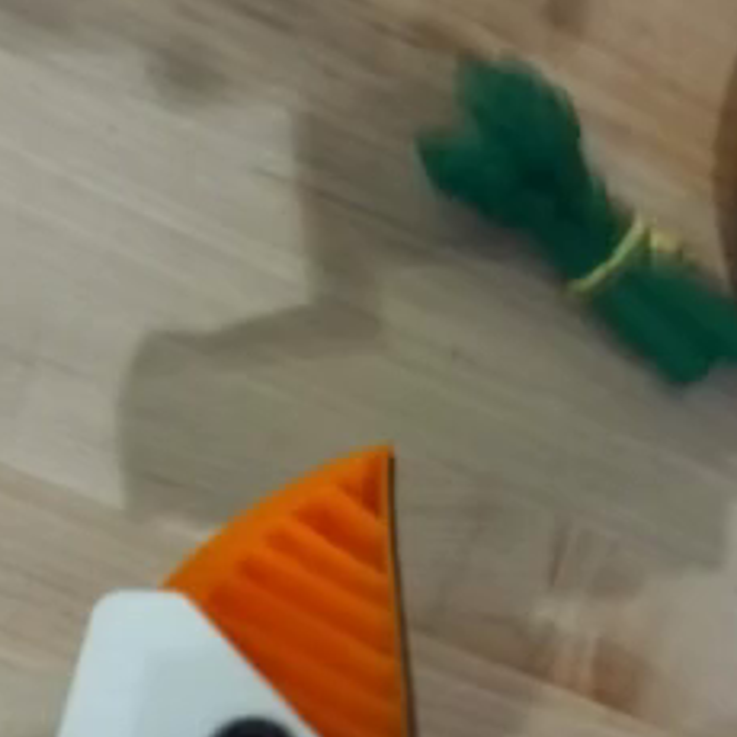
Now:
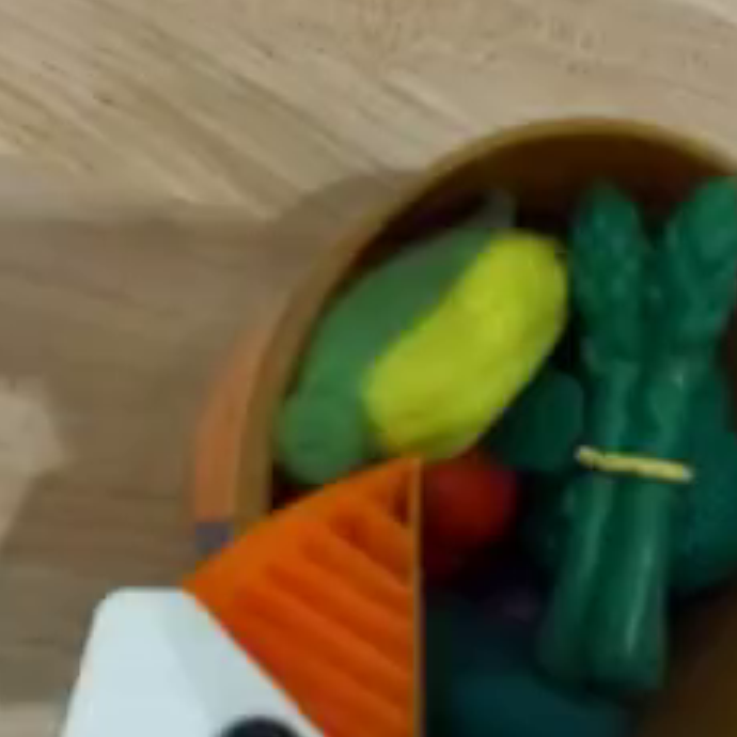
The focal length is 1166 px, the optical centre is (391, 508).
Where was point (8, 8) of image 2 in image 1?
out of view
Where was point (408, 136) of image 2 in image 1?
out of view
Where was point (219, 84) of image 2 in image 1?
out of view
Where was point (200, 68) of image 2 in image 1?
out of view
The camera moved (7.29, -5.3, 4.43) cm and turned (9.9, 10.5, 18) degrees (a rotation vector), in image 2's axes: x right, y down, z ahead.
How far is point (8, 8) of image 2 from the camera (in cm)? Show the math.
Same point in image 1: out of view, so can't triangulate
Depth ≈ 24.0 cm
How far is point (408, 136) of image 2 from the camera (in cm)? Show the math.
Same point in image 1: out of view, so can't triangulate
Depth ≈ 27.4 cm
